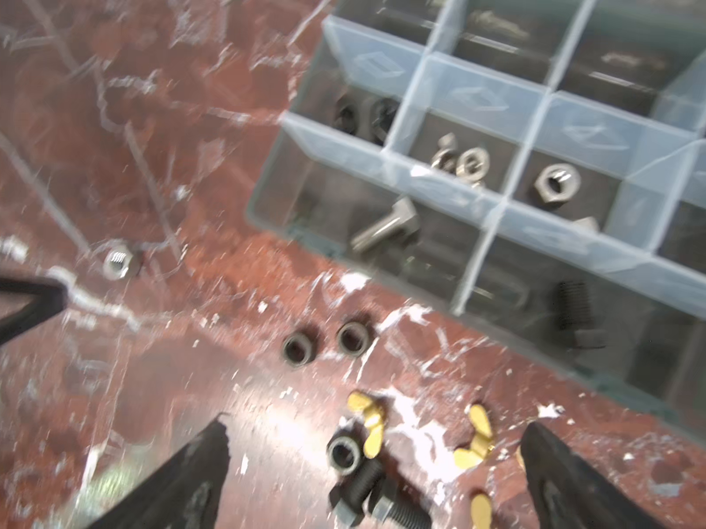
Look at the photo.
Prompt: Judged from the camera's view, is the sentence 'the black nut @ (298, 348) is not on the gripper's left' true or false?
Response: False

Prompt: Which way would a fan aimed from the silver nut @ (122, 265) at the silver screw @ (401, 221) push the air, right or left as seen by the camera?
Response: Right

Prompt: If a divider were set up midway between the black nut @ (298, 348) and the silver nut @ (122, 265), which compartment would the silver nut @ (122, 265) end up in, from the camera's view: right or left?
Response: Left

